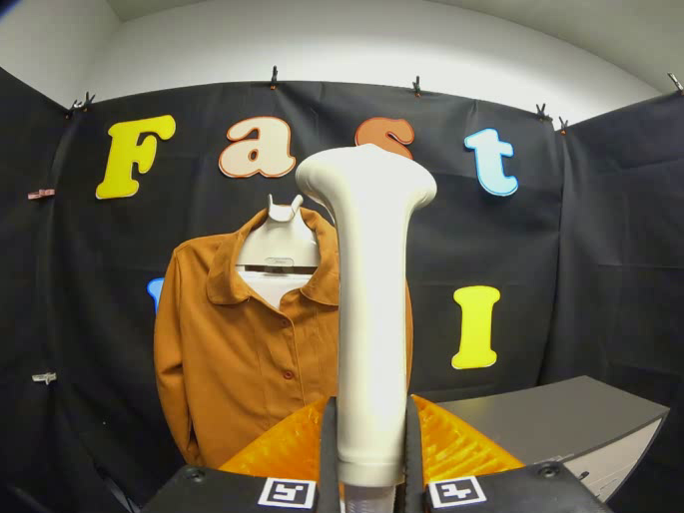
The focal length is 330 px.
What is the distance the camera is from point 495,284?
3.260ft

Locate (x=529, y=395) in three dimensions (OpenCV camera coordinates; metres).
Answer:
(0.421, 0.368, 0.593)

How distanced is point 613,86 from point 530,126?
1069 millimetres

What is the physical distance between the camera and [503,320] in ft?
3.242

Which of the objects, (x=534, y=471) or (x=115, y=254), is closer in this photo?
(x=534, y=471)

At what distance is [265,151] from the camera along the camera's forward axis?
94.0 cm

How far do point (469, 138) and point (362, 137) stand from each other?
37.8 centimetres

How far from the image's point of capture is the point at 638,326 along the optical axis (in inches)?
27.20

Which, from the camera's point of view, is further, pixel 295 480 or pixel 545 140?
pixel 545 140

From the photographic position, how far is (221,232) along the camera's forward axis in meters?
0.904

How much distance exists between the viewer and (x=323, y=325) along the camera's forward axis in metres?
0.507

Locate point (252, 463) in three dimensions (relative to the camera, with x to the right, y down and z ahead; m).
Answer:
(-0.030, 0.074, 0.080)

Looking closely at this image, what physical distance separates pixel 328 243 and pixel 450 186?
0.646m

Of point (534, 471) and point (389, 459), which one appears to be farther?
point (389, 459)

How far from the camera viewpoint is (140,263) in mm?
846

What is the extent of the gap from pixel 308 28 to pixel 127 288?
1301 millimetres

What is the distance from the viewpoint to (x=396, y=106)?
39.64 inches
